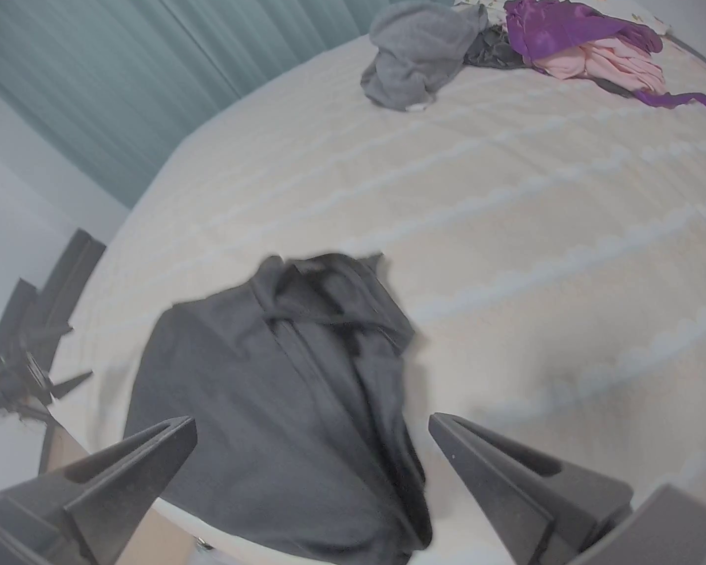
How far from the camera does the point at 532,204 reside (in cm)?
18.5

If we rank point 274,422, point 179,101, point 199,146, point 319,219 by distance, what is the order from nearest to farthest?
point 274,422, point 319,219, point 199,146, point 179,101

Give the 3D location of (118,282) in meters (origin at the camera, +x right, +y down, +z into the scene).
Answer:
(-0.559, -0.005, 0.457)

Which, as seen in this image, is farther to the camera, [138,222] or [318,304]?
[138,222]

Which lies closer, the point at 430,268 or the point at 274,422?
the point at 274,422

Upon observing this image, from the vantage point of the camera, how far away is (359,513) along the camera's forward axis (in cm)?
10.9

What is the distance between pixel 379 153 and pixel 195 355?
0.991 ft

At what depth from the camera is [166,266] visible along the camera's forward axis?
37.1 centimetres

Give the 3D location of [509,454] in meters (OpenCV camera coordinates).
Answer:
(0.048, 0.048, 0.061)

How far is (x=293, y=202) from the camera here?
30.5 cm

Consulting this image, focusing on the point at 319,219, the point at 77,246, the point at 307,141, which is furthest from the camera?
the point at 77,246

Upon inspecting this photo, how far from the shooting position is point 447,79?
336 mm

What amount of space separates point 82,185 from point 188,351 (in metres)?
2.629

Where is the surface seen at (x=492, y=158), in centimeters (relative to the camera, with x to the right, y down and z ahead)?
(13.7, -11.8, 22.4)

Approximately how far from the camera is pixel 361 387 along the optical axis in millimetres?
153

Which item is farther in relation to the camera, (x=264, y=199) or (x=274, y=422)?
(x=264, y=199)

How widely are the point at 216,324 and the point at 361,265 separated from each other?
0.153 m

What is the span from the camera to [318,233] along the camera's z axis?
25.7 centimetres

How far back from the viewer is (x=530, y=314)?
149 millimetres

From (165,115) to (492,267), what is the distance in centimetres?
203.4

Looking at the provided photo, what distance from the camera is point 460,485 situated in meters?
0.113

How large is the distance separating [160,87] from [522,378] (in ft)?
6.699

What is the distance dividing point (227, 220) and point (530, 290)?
1.245ft
